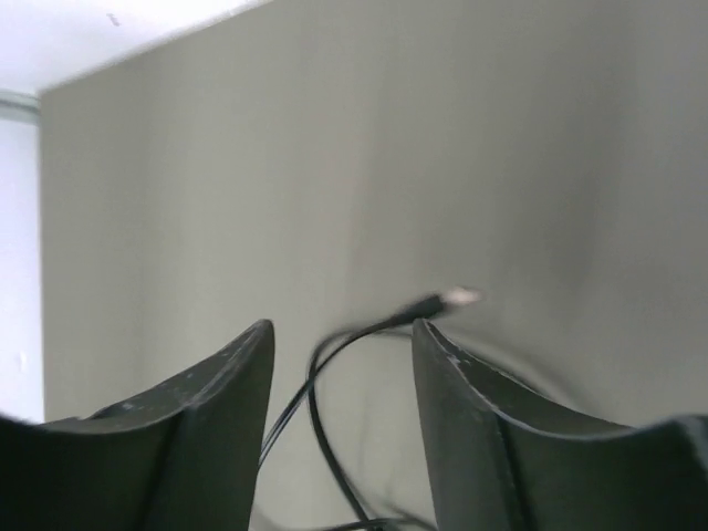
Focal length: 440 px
Depth-wise, of point (x=132, y=51) and point (x=258, y=61), the nearer is point (x=258, y=61).
The segment joining point (x=611, y=398) and point (x=114, y=124) has a length of 44 centimetres.
The image puts point (x=639, y=86) at a depth of 15 centimetres.
Between point (x=258, y=61) and point (x=475, y=136), the distance is 16 centimetres.
